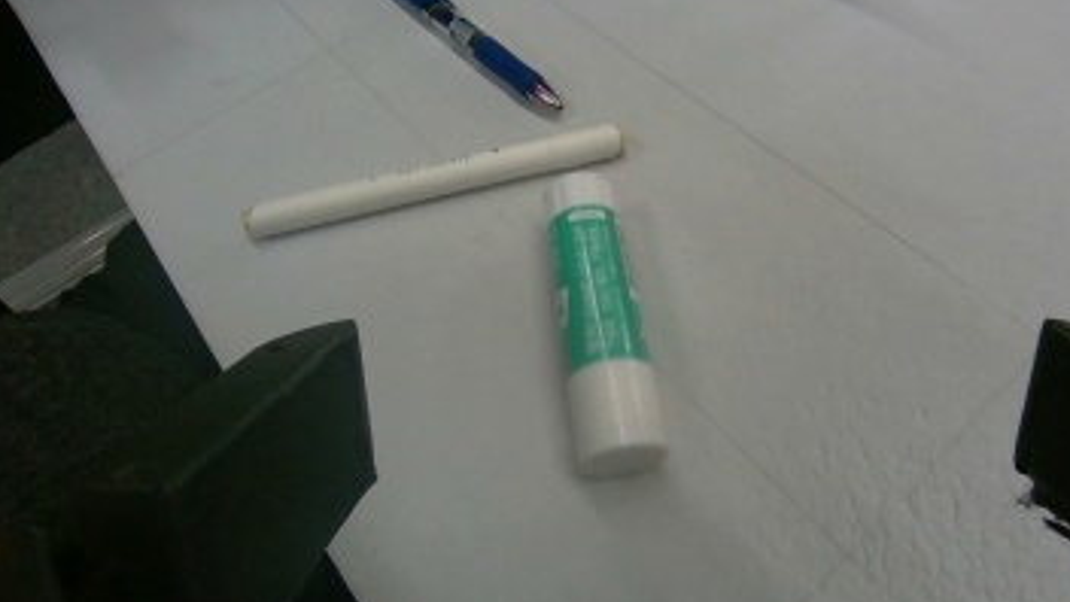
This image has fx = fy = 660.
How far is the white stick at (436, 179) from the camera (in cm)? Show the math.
True span ~ 14.4 cm
Opposite edges: (244, 224), (621, 137)
Span in pixels = sqrt((621 - 244)**2 + (224 - 137)**2) = 387 px
Depth = focal length * true span / span in pixels = 660 * 14.4 / 387 = 24.6 cm
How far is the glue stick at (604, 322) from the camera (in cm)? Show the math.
True span ~ 2.2 cm
Opposite edges: (564, 330), (639, 317)
Span in pixels = sqrt((639 - 564)**2 + (330 - 317)**2) = 76 px
Depth = focal length * true span / span in pixels = 660 * 2.2 / 76 = 19.1 cm
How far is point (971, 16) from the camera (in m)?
0.276
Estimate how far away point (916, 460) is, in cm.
18.8
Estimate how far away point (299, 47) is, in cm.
31.0
